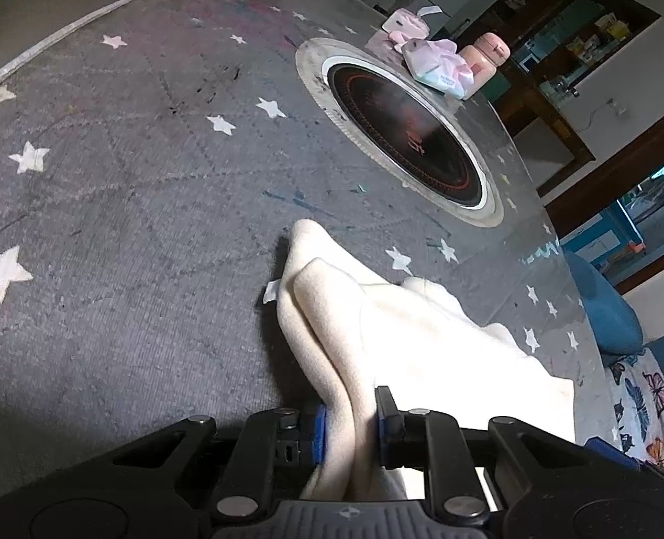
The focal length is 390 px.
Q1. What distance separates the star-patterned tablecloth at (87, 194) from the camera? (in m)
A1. 0.155 m, roughly.

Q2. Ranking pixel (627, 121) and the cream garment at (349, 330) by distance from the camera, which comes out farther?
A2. Probably pixel (627, 121).

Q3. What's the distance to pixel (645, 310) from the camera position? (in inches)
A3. 58.1 in.

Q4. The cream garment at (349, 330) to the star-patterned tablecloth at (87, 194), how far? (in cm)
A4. About 13.6 cm apart.

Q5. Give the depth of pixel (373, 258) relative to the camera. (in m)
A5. Depth: 0.248 m.

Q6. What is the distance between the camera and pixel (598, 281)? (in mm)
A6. I'd estimate 1143 mm.

